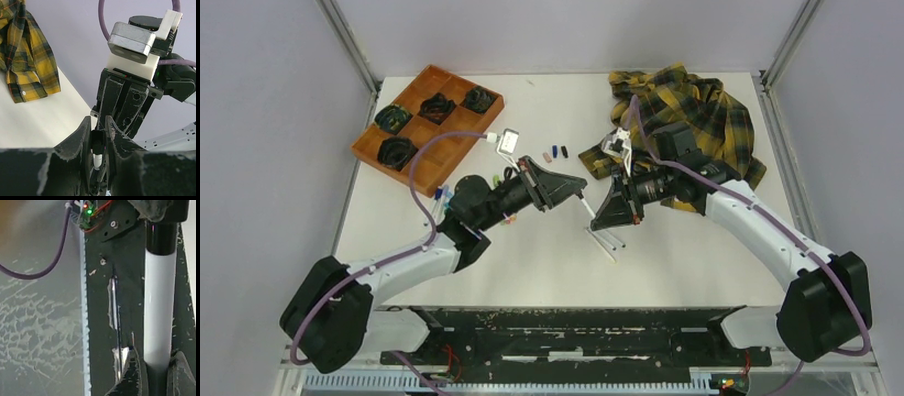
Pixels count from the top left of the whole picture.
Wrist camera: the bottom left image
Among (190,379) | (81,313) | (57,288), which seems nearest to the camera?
(190,379)

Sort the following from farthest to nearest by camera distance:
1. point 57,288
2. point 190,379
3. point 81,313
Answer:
point 57,288 > point 81,313 > point 190,379

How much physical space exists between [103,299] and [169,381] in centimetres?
37.6

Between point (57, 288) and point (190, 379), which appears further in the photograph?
point (57, 288)

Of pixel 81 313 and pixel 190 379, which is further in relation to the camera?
pixel 81 313

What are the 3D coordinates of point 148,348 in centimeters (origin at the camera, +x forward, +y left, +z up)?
(12.0, -1.7, -1.7)

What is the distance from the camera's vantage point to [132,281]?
1.492ft

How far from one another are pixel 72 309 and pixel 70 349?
0.058 m

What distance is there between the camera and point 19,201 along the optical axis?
0.740m

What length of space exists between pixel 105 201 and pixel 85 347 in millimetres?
207

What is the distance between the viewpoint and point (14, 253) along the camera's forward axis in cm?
69.9

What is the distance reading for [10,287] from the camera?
67.4 centimetres

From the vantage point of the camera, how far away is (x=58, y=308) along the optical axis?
0.553 metres

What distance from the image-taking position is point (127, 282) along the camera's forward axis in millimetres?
459

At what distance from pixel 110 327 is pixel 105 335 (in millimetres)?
11

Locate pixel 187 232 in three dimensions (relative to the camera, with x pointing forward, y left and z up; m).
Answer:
(0.414, -0.105, 0.077)

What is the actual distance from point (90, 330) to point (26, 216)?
0.309m

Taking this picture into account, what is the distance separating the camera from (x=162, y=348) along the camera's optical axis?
118 mm

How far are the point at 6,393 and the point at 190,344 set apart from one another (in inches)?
13.39

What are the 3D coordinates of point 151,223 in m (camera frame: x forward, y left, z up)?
(0.097, -0.015, 0.020)

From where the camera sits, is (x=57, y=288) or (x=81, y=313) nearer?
(x=81, y=313)

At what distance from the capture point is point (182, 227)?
0.422m

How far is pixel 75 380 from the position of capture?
484mm
